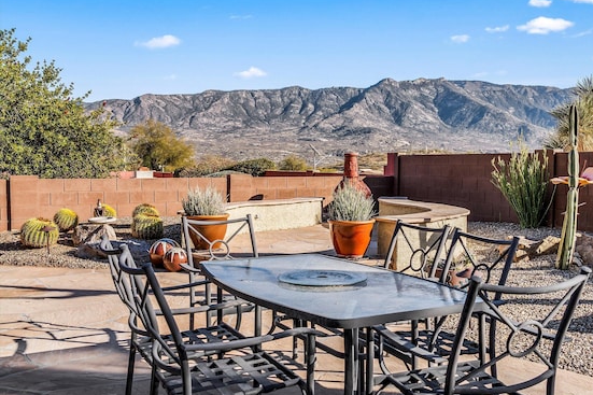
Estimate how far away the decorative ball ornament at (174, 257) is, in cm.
686.7
